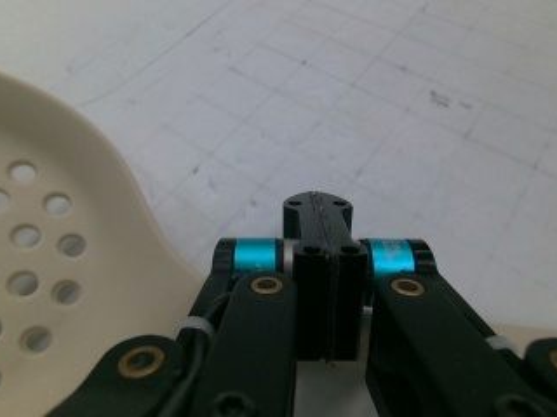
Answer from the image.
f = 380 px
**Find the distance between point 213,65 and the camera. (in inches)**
6

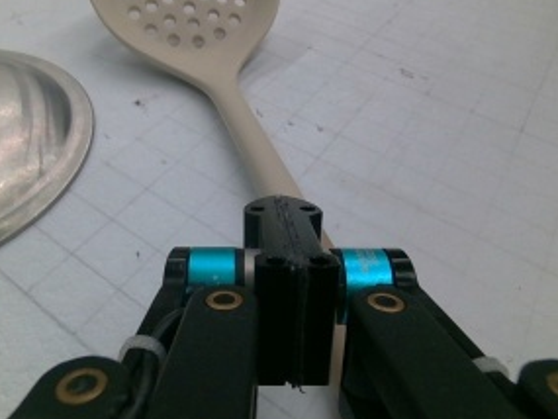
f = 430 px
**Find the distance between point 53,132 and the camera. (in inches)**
7

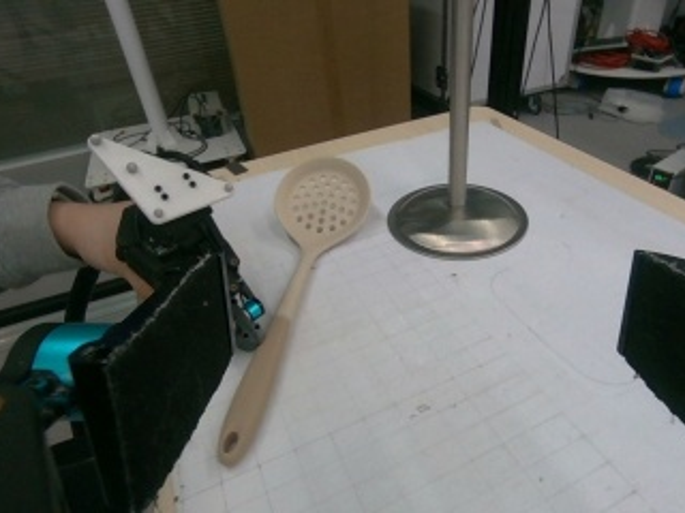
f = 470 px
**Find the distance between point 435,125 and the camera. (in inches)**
28

